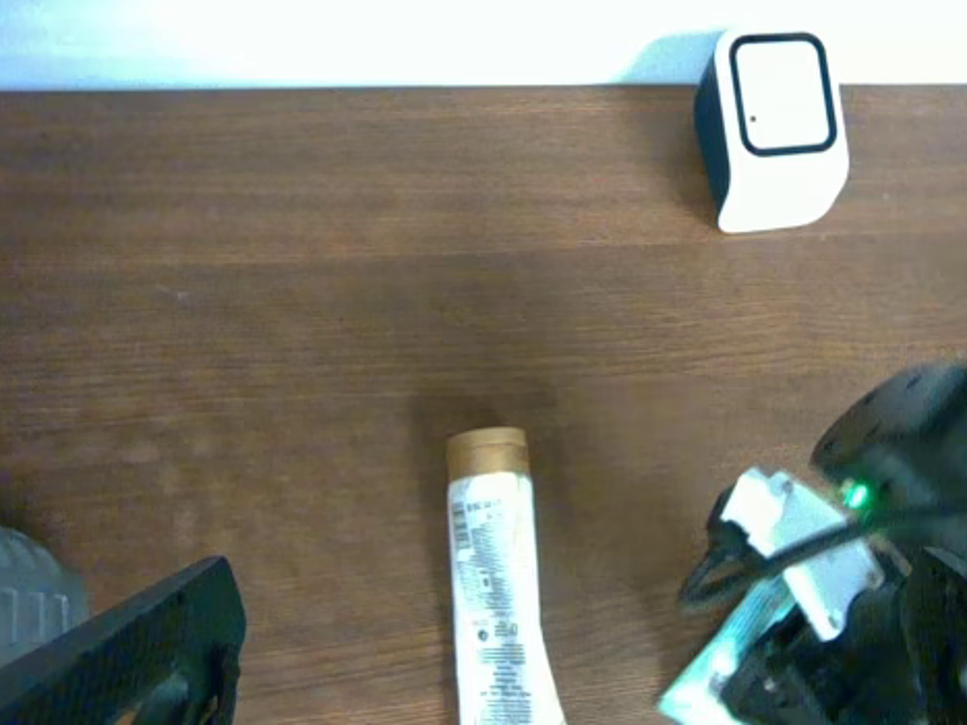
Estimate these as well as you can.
State the lateral offset of the tube at [504, 674] with respect to the gripper tips.
[A] left: 3.9 cm [B] right: 3.9 cm

[A] left: 3.9 cm

From the fingertips, how far forward (along the gripper axis) is the tube at [504, 674]?
[A] 16.9 cm [B] 48.3 cm [C] 28.6 cm

[A] 16.9 cm

